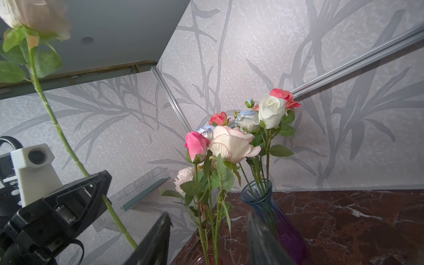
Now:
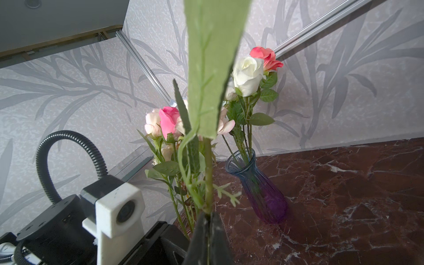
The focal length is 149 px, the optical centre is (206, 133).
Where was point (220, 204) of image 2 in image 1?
[230, 238]
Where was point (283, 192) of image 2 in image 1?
[300, 232]
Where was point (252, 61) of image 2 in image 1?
[275, 100]
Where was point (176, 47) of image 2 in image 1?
[200, 82]
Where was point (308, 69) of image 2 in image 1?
[324, 111]
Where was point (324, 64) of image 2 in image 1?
[339, 108]
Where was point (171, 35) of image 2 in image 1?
[198, 73]
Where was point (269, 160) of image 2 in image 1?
[284, 197]
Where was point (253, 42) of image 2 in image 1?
[271, 84]
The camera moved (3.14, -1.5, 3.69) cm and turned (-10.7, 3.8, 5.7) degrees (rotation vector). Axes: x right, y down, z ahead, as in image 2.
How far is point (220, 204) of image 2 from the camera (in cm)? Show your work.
Same point in image 1: (230, 238)
Lens distortion: small, but non-square pixels can throw off triangulation
Depth: about 68.3 cm
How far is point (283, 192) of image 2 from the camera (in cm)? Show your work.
Same point in image 1: (300, 232)
Lens distortion: small, but non-square pixels can throw off triangulation
Depth: about 53.2 cm
